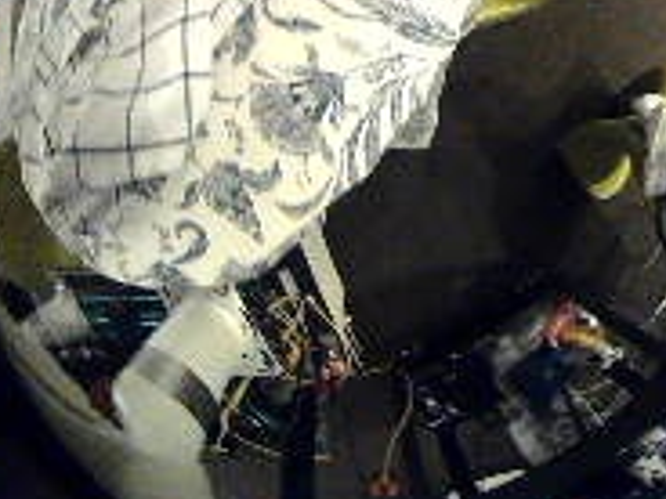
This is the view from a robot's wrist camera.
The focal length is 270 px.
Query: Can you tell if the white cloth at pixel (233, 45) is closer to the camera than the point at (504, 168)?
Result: Yes
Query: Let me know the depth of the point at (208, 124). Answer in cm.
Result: 24.5
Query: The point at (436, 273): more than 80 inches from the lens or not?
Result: No
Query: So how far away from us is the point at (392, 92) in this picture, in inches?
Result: 8.1
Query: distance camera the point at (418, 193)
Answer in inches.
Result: 39.6
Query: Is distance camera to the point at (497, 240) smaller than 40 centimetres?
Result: No
